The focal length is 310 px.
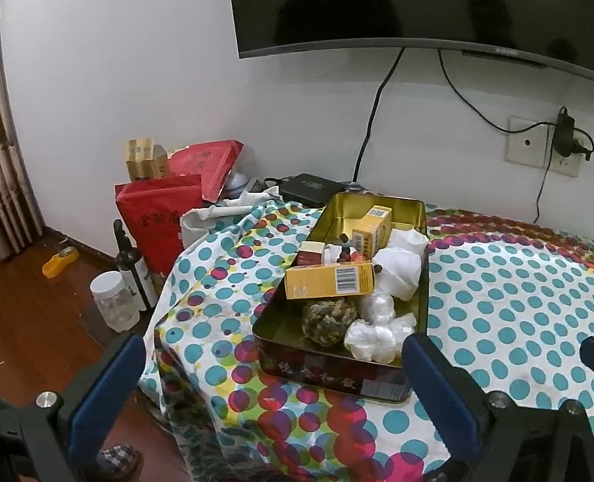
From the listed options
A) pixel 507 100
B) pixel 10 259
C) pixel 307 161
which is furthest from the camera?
pixel 10 259

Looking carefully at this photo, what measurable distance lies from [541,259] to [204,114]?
809mm

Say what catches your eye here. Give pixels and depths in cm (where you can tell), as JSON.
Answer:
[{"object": "long yellow box", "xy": [327, 280], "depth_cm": 29.7}, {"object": "dark bottle", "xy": [132, 275], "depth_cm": 52.9}, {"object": "tin", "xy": [327, 377], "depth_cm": 25.8}, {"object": "clear jar", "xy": [116, 301]}, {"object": "braided ball", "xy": [326, 317], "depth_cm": 29.0}, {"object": "red bag", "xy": [160, 219], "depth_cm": 53.0}]

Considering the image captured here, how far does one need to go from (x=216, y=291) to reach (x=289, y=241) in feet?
0.497

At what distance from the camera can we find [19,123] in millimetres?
1415

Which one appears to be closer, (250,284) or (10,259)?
(250,284)

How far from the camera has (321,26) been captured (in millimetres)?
427

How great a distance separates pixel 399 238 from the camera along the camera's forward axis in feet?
1.224

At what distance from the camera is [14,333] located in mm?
1082

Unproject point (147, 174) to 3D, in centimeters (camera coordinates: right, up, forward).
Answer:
(-30.6, 13.8, 58.4)

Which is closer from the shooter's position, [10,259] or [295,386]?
[295,386]

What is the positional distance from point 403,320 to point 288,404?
13.2cm

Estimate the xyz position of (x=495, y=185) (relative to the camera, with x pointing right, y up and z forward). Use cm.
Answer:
(38.7, 10.6, 51.4)

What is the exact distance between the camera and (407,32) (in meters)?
0.377

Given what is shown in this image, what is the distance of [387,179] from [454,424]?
1.959ft

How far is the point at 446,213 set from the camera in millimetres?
554

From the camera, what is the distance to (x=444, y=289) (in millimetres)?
376

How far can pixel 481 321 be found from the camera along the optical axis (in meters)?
0.321
